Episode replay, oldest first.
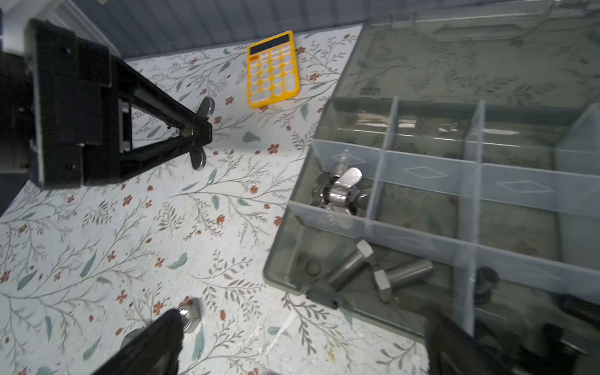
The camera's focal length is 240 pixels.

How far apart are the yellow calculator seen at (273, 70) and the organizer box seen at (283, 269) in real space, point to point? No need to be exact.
11 in

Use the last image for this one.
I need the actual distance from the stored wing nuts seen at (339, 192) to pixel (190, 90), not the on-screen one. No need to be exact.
15 in

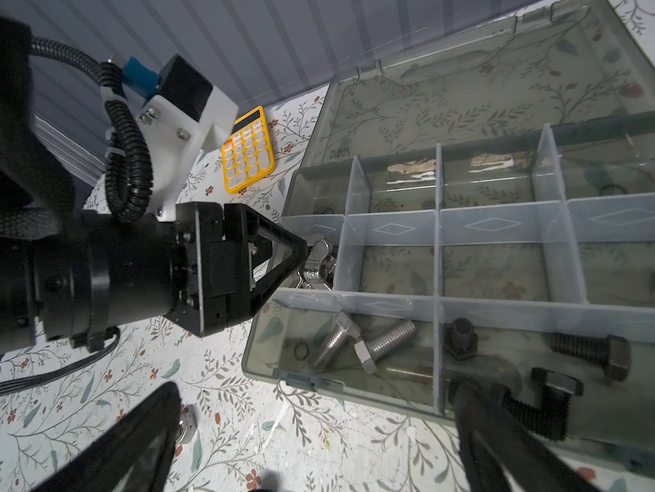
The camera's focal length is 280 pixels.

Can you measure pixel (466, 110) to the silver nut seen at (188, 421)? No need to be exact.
17 in

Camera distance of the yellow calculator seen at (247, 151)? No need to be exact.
16 in

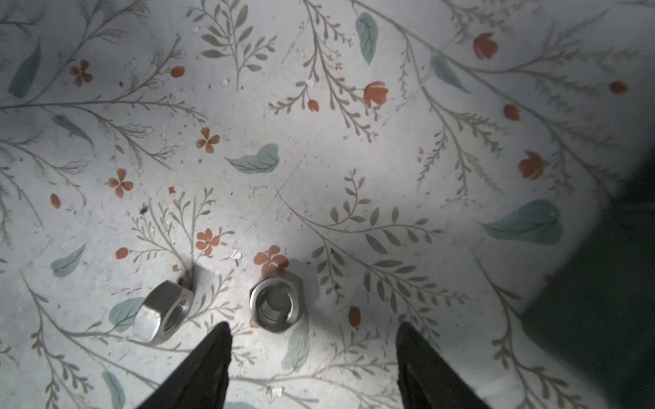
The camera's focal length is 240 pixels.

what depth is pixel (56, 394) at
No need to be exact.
5 in

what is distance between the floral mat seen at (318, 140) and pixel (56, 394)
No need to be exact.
8 in

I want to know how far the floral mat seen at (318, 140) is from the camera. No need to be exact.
5 in

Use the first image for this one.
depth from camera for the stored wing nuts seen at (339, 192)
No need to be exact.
9 in

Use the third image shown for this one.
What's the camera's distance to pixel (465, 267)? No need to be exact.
5 in

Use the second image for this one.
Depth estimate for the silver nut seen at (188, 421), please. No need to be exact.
11 in

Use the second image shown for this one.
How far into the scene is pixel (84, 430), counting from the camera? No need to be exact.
13 in

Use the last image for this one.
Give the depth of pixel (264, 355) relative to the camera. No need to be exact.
5 in

